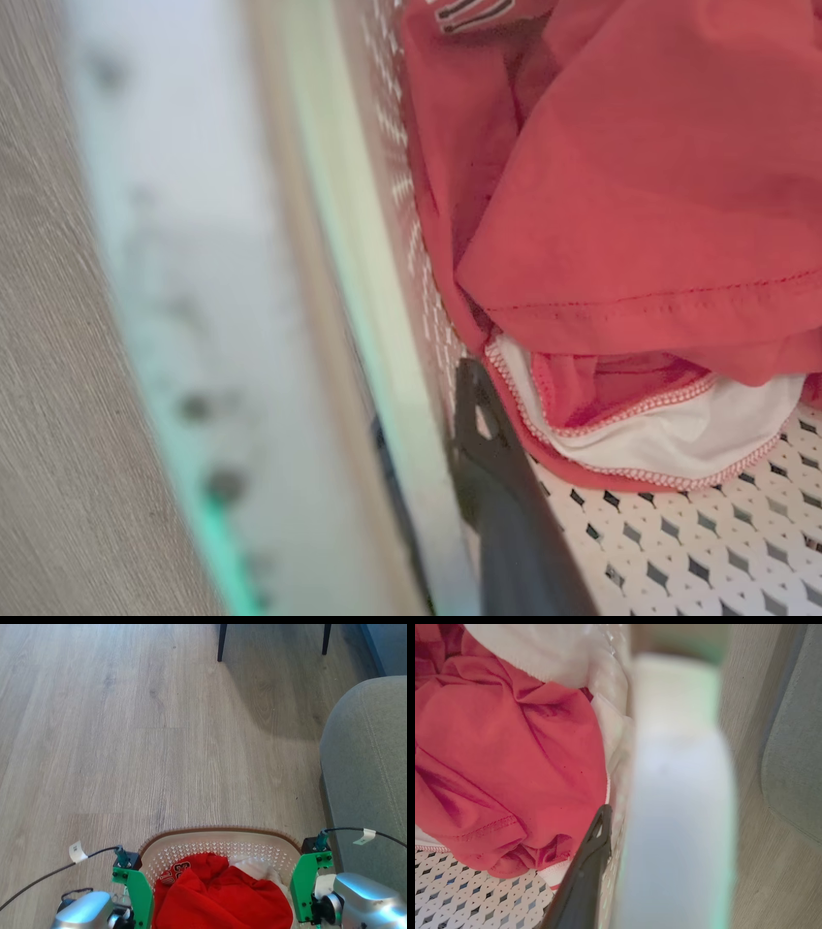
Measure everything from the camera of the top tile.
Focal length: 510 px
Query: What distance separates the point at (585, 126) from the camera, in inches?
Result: about 4.3 in
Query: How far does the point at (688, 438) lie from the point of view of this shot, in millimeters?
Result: about 149 mm
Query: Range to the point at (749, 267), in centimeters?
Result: about 12.0 cm
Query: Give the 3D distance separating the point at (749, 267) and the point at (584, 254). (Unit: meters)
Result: about 0.042 m
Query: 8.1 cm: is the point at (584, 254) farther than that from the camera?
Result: yep
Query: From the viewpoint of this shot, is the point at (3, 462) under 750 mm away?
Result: yep
